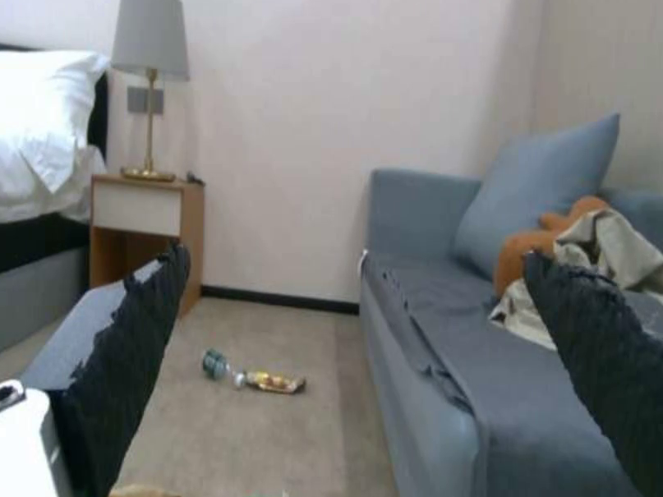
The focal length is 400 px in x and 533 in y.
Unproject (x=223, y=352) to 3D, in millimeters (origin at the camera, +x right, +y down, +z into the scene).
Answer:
(-407, 292, 1485)

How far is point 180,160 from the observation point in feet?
6.556

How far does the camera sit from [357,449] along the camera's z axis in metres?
1.064

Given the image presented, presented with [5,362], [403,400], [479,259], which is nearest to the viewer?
[403,400]

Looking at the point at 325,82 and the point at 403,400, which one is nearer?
the point at 403,400

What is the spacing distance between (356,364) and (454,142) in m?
1.006

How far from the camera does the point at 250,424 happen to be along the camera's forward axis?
109.4 cm

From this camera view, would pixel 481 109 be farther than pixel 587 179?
Yes

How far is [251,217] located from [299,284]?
35.4cm

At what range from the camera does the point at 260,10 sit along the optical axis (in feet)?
6.384

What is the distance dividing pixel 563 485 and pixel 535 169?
3.400 ft

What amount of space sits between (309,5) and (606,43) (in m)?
1.250

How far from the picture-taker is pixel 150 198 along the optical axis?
1.660 meters

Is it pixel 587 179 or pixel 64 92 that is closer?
pixel 587 179

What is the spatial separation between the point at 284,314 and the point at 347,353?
449mm

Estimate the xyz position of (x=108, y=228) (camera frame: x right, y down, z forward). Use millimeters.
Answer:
(-944, -62, 1669)

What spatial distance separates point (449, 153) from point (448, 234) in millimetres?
348

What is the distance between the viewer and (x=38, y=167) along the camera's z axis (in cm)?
132.4

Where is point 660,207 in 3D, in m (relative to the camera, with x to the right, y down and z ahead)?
(0.924, -0.086, 1.139)

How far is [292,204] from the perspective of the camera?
6.642ft

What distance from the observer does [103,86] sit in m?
1.924

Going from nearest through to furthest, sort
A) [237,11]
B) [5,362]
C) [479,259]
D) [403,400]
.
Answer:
[403,400] < [5,362] < [479,259] < [237,11]

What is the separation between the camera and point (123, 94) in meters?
1.952
